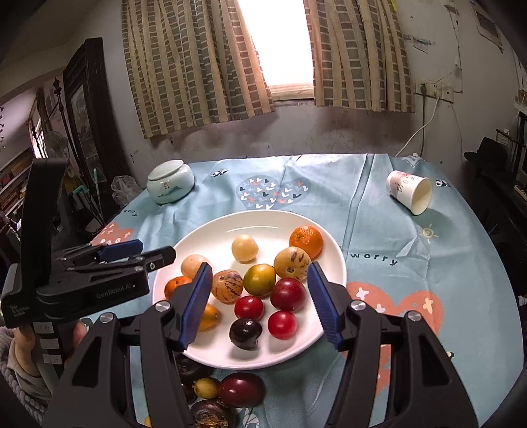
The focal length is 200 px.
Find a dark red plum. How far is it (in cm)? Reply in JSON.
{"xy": [287, 294], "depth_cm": 20.0}
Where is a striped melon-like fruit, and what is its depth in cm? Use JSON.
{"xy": [227, 285], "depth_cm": 22.4}
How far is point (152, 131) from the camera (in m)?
1.105
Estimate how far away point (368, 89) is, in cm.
60.8
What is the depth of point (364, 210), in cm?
33.2
